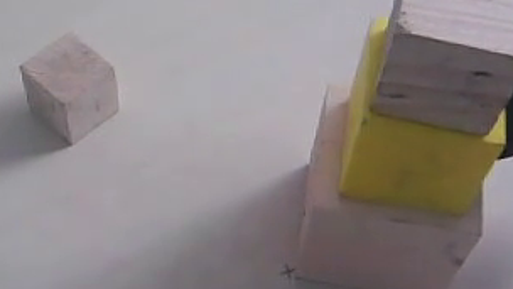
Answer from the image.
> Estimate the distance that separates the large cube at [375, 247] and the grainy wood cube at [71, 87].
19.2 centimeters
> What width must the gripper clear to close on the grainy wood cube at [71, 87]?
5.4 centimeters
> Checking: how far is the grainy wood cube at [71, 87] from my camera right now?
46.8 centimeters
